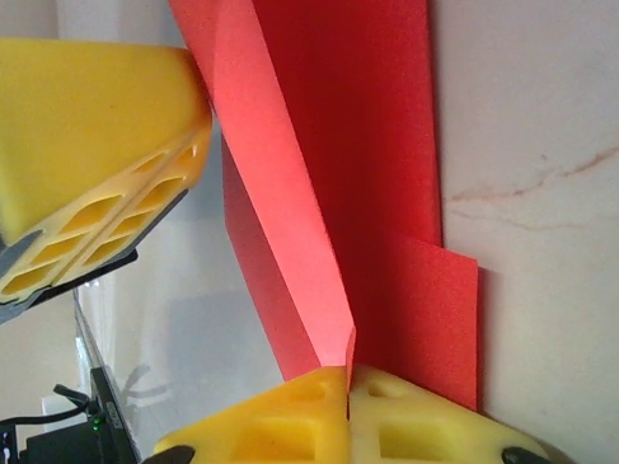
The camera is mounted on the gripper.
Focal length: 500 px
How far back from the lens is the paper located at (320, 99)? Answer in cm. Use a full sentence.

From the viewpoint of this photo, the paper located at (320, 99) is 9.1 centimeters away.

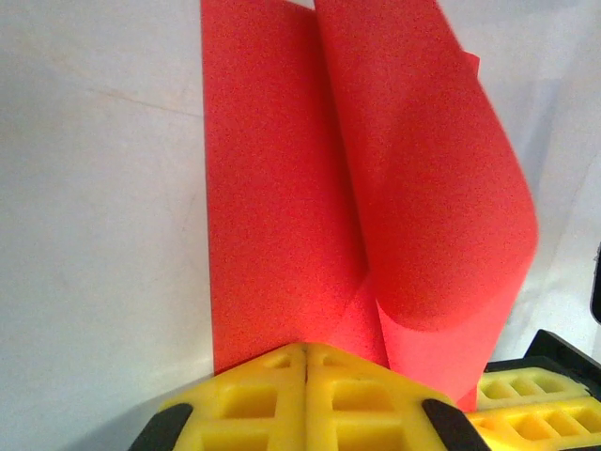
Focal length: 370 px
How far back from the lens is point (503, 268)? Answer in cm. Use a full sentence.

From the viewpoint of this photo, point (503, 268) is 8.9 centimeters away.

